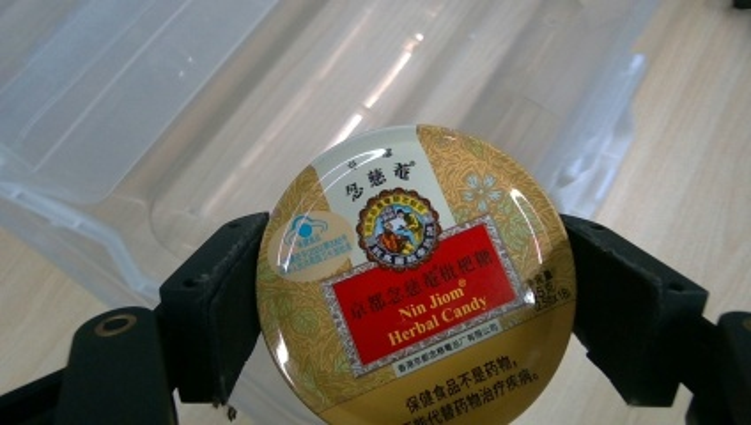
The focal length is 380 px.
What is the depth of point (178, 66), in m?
0.263
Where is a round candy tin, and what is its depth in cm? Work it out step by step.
Pixel: (418, 287)
Edges: (259, 276), (572, 273)
Size in the image = √((572 − 259)² + (276 − 273)²) = 313 px
Real size ≈ 6.5 cm
Distance from the camera = focal length × real size ÷ size in the image = 380 × 6.5 ÷ 313 = 7.9 cm
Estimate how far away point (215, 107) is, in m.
0.255
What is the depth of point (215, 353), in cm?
6.7
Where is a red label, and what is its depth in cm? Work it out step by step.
Pixel: (402, 305)
Edges: (347, 325), (500, 262)
Size in the image = √((500 − 347)² + (325 − 262)²) = 165 px
Real size ≈ 3.4 cm
Distance from the camera = focal length × real size ÷ size in the image = 380 × 3.4 ÷ 165 = 7.8 cm
